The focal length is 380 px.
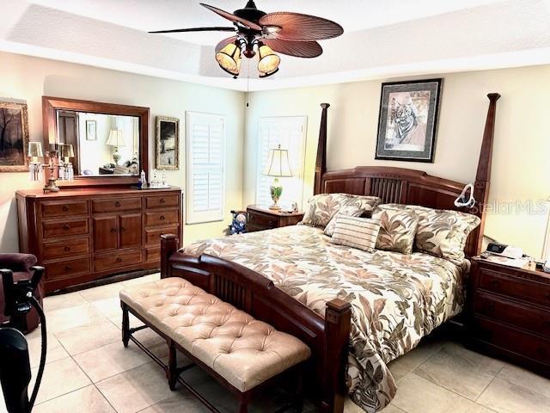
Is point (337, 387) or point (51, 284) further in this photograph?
point (51, 284)

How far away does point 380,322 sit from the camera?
7.34 ft

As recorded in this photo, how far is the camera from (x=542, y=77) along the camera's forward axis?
3.17 metres

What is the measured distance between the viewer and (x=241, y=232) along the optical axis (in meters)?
5.23

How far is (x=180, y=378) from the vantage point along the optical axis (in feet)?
8.03

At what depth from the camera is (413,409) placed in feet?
7.82

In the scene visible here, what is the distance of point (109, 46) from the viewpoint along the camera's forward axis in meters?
3.82

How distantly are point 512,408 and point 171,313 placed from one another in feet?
7.51

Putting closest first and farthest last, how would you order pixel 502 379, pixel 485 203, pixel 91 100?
pixel 502 379, pixel 485 203, pixel 91 100

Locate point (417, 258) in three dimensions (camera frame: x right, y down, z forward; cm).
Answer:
(119, 44, 318)

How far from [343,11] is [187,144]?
2.81 meters

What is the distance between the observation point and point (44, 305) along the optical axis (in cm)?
358

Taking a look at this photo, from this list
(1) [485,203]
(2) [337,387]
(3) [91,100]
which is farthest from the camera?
(3) [91,100]

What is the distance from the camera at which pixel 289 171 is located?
493cm

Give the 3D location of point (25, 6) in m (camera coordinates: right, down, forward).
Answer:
(-2.12, -1.70, 3.21)

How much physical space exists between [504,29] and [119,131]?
3.99 metres

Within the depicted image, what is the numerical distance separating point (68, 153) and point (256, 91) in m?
2.76

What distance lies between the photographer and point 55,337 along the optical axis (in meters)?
3.06

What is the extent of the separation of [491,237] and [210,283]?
2.60 m

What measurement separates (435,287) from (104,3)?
3.49m

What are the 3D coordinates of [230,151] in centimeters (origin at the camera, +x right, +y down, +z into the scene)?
(-67, -83, 573)

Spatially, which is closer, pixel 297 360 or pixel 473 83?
pixel 297 360

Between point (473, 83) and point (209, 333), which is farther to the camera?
point (473, 83)
